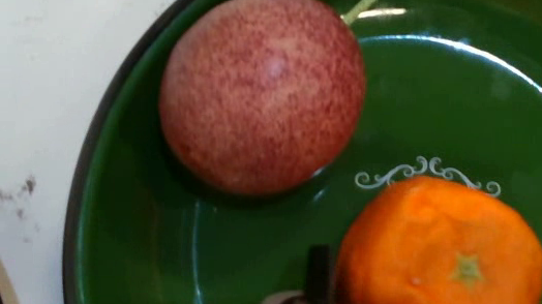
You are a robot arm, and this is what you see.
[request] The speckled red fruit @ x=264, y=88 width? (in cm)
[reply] It measures about 6.6 centimetres.
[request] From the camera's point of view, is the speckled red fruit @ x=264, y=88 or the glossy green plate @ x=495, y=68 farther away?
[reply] The glossy green plate.
